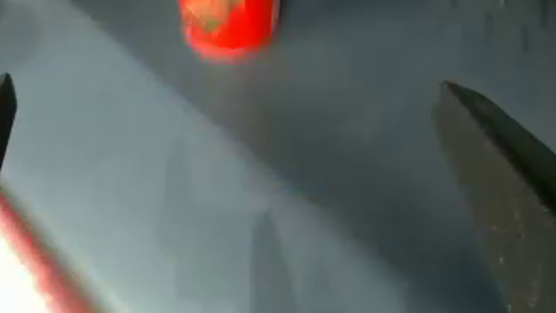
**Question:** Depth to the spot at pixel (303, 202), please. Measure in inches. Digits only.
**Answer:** 13.1

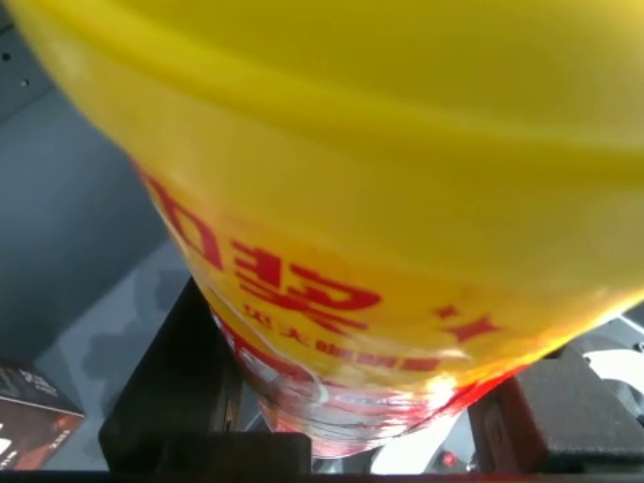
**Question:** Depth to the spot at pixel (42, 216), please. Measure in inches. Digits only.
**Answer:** 11.4

